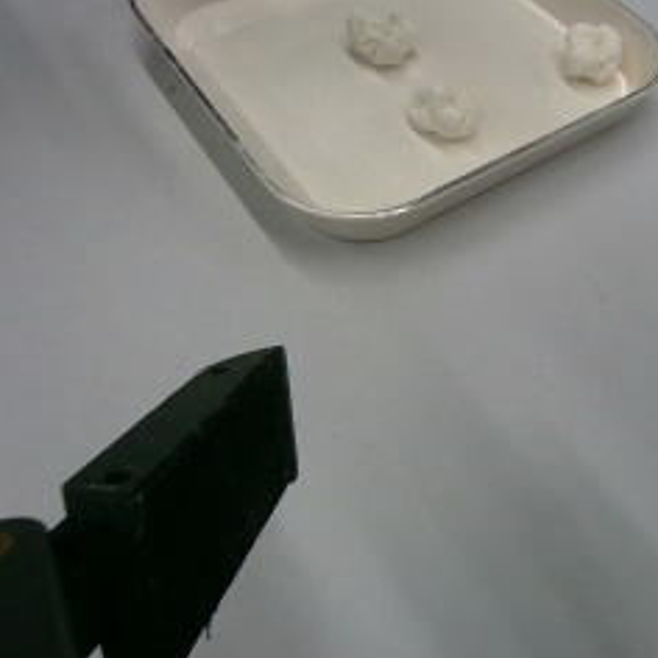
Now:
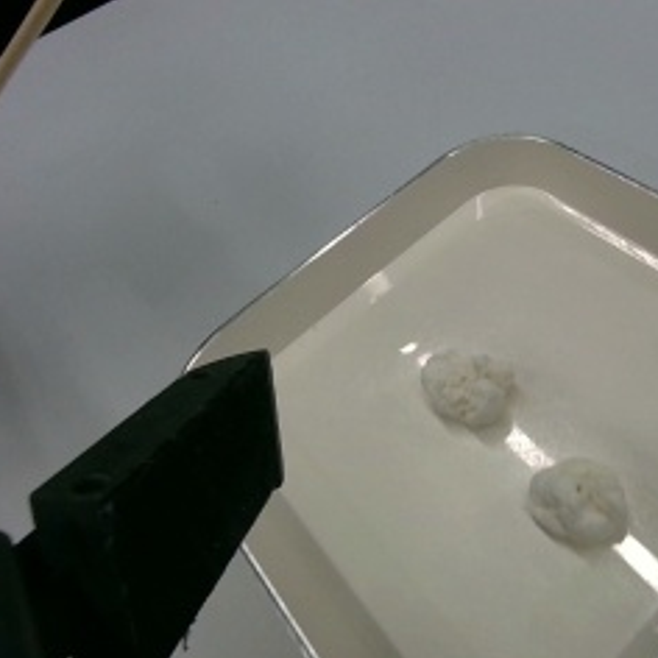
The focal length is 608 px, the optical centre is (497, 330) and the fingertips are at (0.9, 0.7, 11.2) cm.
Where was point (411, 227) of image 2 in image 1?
out of view
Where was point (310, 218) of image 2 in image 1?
out of view
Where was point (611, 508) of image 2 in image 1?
[468, 112]
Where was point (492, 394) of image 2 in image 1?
[399, 38]
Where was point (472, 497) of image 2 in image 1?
[367, 107]
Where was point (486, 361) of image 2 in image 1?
[401, 15]
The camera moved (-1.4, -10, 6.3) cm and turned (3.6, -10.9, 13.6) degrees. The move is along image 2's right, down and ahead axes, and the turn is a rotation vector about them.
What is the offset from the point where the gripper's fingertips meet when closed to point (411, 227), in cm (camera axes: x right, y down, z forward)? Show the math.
In image 1: out of view, so can't triangulate
Estimated depth ~ 21.2 cm
Right of the camera = (x - centre x) * depth / focal length = (411 - 497) * 21.2 / 608 = -3.0 cm
Down from the camera = (y - centre y) * depth / focal length = (227 - 330) * 21.2 / 608 = -3.6 cm
From the fingertips = (right, down, depth) - fingertips = (-3.0, -3.6, 21.2) - (0.9, 0.7, 11.2) = (-3.9, -4.3, 10.0) cm
Would closing now pinch that exact spot? no
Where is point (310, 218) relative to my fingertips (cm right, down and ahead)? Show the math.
In image 1: out of view, so can't triangulate
Estimated depth ~ 23.6 cm
Right of the camera = (x - centre x) * depth / focal length = (310 - 497) * 23.6 / 608 = -7.3 cm
Down from the camera = (y - centre y) * depth / focal length = (218 - 330) * 23.6 / 608 = -4.3 cm
From the fingertips = (right, down, depth) - fingertips = (-7.3, -4.3, 23.6) - (0.9, 0.7, 11.2) = (-8.2, -5.0, 12.4) cm
Would closing now pinch that exact spot? no
